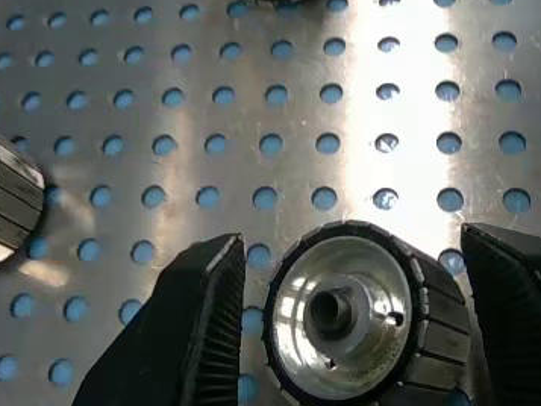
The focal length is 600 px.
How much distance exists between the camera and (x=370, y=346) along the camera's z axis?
0.338ft

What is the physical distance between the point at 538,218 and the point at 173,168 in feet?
0.31

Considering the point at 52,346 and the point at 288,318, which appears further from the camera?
the point at 52,346

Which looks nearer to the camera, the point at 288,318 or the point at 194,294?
the point at 194,294

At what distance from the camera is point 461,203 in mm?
142

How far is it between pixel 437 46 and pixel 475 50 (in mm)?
11

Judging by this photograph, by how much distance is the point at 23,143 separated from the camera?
0.18 m

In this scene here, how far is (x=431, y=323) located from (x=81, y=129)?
0.12m

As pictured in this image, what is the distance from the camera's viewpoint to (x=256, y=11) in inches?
7.07

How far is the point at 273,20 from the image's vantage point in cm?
17.7

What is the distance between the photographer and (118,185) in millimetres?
170

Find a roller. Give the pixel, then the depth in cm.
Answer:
[359, 315], 10.4 cm

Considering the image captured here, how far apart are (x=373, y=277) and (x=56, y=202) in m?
0.10

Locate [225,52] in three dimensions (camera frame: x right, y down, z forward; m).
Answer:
(-0.014, -0.045, 0.179)

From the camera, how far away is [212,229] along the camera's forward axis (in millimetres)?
157

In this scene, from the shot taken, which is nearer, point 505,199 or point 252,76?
point 505,199

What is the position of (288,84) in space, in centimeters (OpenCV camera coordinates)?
(0.5, -3.4, 16.7)

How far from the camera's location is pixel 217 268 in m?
0.10
